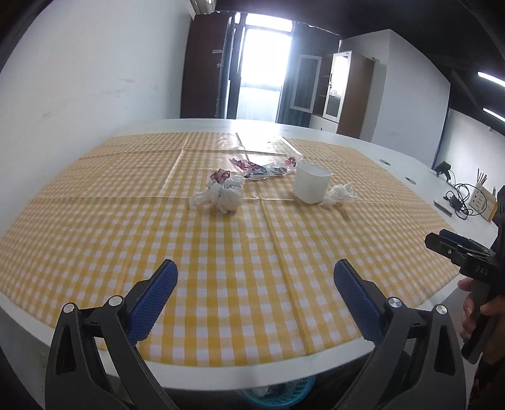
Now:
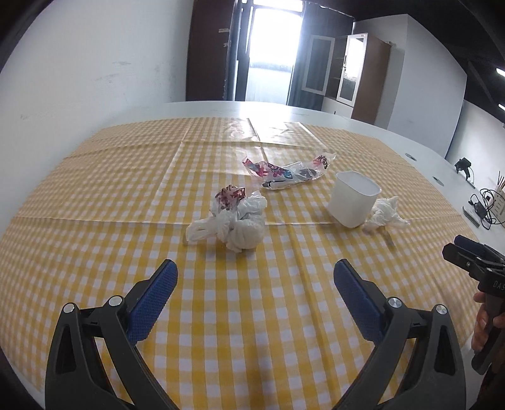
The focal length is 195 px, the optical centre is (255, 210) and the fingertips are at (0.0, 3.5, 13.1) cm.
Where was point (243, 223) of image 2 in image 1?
[228, 189]
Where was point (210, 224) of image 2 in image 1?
[206, 193]
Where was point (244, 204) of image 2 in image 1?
[229, 179]
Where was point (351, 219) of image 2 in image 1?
[309, 195]
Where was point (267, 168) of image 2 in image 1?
[247, 164]
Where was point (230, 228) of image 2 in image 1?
[219, 194]
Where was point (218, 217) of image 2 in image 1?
[211, 187]
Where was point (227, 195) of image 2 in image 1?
[218, 176]
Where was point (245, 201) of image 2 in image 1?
[229, 178]
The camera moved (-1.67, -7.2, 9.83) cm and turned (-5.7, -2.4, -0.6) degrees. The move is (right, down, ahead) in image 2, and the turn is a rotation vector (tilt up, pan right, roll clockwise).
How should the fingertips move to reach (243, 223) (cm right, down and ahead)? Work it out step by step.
In image 1: (228, 189)
Lens distortion: small
Without the rotation = (228, 189) rotated by (5.7, 2.4, 0.6) degrees = (236, 169)
Parallax in y = 169 - 223 = -54 px
Pixels from centre = 169 - 210 = -41 px
Depth = (focal length × move down - pixels from centre × move ahead) / parallax = (195 × (-7.2) - (-41) × 9.83) / (-54) = (-1404 - (-403.03)) / (-54) = -1000.97 / (-54) = 18.5 cm
Right of the camera = (x - centre x) × depth / focal length = (243 - 255) × 18.5 / 195 = -1.1 cm
Down from the camera = (y - centre y) × depth / focal length = (223 - 210) × 18.5 / 195 = 1.2 cm
Offset = (right, down, depth) - fingertips = (-1.1, 1.2, 18.5) - (0.0, 3.5, 13.1) = (-1.1, -2.3, 5.4) cm
Between the fingers? no
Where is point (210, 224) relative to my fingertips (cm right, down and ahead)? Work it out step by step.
In image 1: (206, 193)
Lens distortion: small
Without the rotation = (206, 193) rotated by (5.7, 2.4, 0.6) degrees = (214, 173)
Parallax in y = 173 - 224 = -51 px
Pixels from centre = 173 - 210 = -37 px
Depth = (focal length × move down - pixels from centre × move ahead) / parallax = (195 × (-7.2) - (-37) × 9.83) / (-51) = (-1404 - (-363.71)) / (-51) = -1040.29 / (-51) = 20.4 cm
Right of the camera = (x - centre x) × depth / focal length = (210 - 255) × 20.4 / 195 = -4.7 cm
Down from the camera = (y - centre y) × depth / focal length = (224 - 210) × 20.4 / 195 = 1.5 cm
Offset = (right, down, depth) - fingertips = (-4.7, 1.5, 20.4) - (0.0, 3.5, 13.1) = (-4.7, -2.0, 7.3) cm
Between the fingers? no
